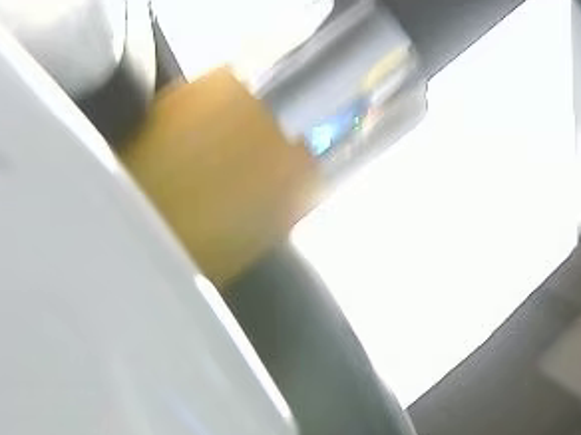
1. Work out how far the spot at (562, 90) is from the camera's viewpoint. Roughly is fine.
roughly 62 cm
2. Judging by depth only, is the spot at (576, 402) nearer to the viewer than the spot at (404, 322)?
no
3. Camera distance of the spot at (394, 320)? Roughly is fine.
roughly 66 cm
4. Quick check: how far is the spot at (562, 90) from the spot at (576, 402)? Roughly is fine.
roughly 178 cm
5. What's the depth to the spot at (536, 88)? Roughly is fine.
roughly 60 cm
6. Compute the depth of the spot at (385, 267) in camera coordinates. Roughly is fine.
roughly 60 cm
